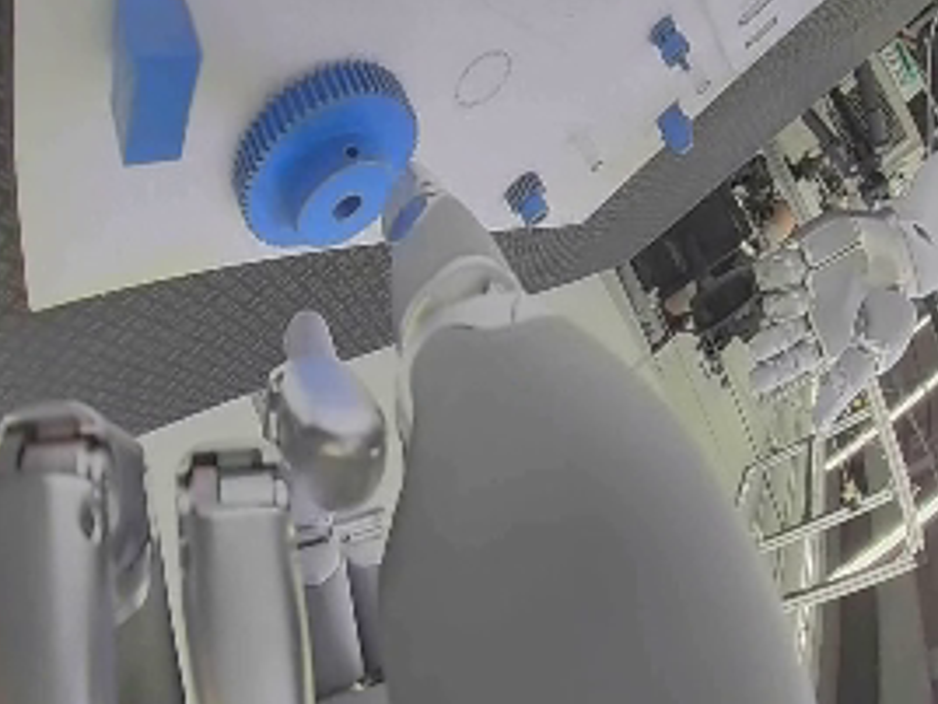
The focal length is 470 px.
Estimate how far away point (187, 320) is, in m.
0.192
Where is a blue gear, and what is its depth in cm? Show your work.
Pixel: (323, 155)
Edges: (252, 232), (398, 85)
Apparent size = √((398 - 252)² + (232 - 85)²) = 207 px
Real size ≈ 5.7 cm
Depth = focal length × real size / apparent size = 470 × 5.7 / 207 = 12.9 cm
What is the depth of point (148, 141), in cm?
7.2
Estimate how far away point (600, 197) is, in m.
0.370
